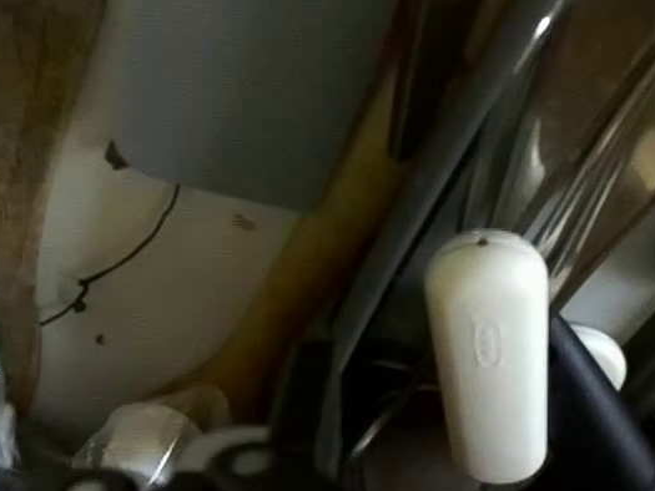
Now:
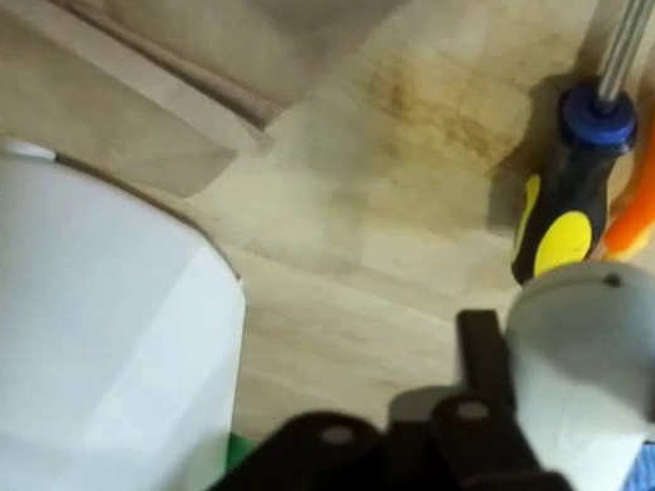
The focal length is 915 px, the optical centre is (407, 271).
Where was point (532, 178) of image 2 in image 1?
out of view
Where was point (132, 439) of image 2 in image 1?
out of view
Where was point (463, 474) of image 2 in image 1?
on the gripper
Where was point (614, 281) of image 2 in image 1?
moved
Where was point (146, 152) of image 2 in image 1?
out of view
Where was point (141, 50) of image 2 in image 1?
out of view
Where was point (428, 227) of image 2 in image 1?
out of view
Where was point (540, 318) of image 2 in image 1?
moved
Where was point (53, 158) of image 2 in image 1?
out of view
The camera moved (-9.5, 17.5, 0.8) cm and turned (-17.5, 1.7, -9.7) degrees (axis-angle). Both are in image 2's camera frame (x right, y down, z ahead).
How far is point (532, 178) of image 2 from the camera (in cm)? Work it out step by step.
Match in image 1: out of view, so can't triangulate
Estimated depth ≈ 30.0 cm
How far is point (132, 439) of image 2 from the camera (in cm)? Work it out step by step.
Match in image 1: out of view, so can't triangulate
Estimated depth ≈ 30.0 cm
